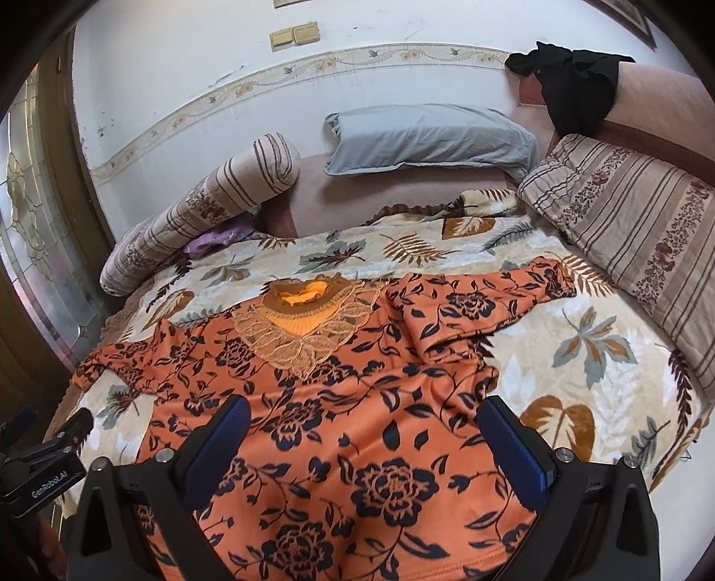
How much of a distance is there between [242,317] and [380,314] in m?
0.255

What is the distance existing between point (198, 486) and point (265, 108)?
3.522ft

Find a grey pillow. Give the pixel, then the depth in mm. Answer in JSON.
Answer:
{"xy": [429, 139], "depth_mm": 554}

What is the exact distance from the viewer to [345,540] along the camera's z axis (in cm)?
17.6

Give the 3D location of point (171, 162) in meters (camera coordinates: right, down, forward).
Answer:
(-0.779, -0.620, 0.787)

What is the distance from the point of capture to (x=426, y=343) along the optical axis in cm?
31.9

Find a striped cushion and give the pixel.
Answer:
[626,224]

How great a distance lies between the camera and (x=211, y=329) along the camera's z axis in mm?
456

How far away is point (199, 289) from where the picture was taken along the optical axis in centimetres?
59.4

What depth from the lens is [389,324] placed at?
401 mm

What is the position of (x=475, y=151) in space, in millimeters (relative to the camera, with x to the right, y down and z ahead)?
(291, -423, 576)

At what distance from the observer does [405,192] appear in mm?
662

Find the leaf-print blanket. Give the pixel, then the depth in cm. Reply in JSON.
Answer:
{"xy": [595, 358], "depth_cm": 27.3}

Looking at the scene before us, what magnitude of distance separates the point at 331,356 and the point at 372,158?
0.487m

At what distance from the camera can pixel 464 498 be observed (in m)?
0.194

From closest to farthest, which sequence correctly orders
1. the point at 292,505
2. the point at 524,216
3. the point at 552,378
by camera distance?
the point at 292,505, the point at 552,378, the point at 524,216

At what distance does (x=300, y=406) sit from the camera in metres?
0.297

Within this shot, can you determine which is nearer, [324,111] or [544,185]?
[544,185]

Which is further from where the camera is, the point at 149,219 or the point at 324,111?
the point at 324,111

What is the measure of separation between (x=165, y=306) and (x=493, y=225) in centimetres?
85.1
